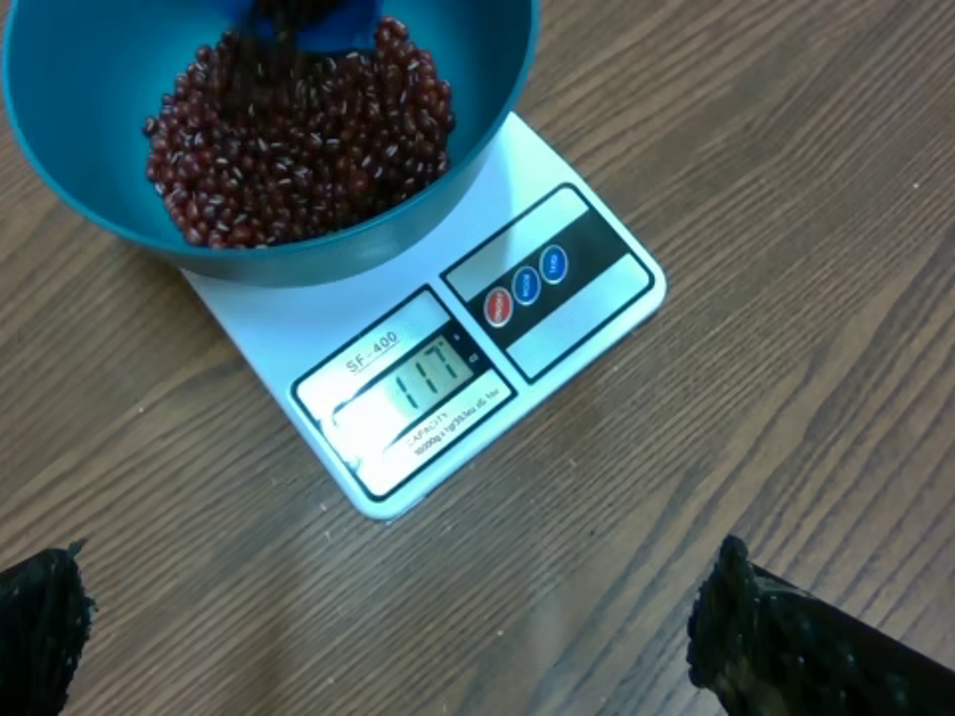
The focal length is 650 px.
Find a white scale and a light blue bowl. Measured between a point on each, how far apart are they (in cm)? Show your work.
White scale: at (410, 355), depth: about 24.9 cm
Light blue bowl: at (96, 52), depth: about 23.4 cm
Gap in the image plane: about 15.9 cm
Depth gap = 24.9 - 23.4 = 1.5 cm
Straight-line distance = sqrt(gap in the image plane^2 + depth gap^2) = sqrt(15.9^2 + 1.5^2) = 16.0 cm
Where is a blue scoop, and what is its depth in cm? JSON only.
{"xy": [341, 32], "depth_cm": 26.1}
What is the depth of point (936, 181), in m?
0.279
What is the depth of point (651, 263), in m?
0.258
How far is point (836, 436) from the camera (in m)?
0.249
